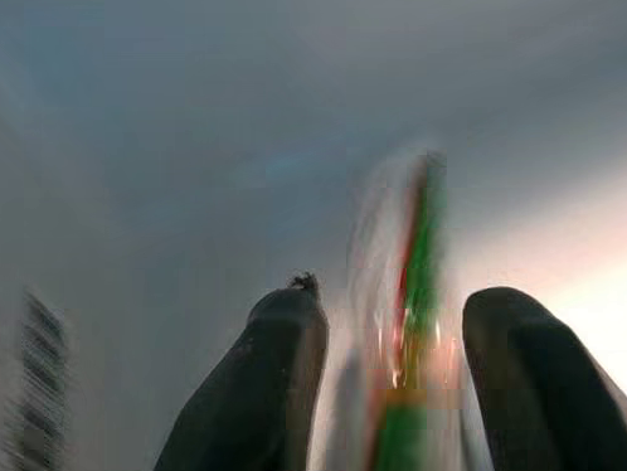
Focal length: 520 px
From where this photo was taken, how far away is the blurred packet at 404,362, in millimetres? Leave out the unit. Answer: 118
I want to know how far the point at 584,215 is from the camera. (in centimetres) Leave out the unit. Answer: 18.1
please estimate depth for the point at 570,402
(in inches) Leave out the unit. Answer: 2.4
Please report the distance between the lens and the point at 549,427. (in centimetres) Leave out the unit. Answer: 6.2
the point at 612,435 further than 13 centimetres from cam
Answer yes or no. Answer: no
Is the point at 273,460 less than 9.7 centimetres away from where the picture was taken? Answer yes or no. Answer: yes
